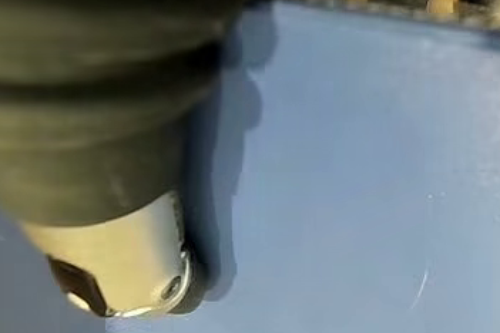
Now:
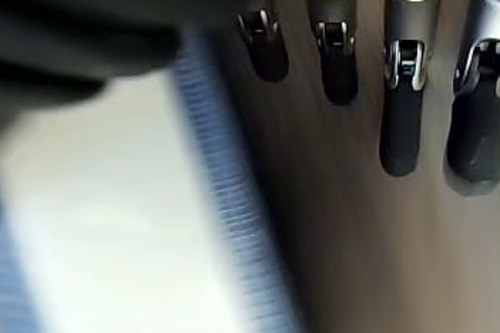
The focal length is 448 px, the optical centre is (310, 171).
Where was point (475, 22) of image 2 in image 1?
on the gripper
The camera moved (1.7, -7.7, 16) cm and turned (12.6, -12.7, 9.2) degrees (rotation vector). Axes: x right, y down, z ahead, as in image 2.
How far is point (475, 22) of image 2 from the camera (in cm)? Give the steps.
Match in image 1: it moves with the camera, so can't triangulate
Depth ≈ 9.8 cm
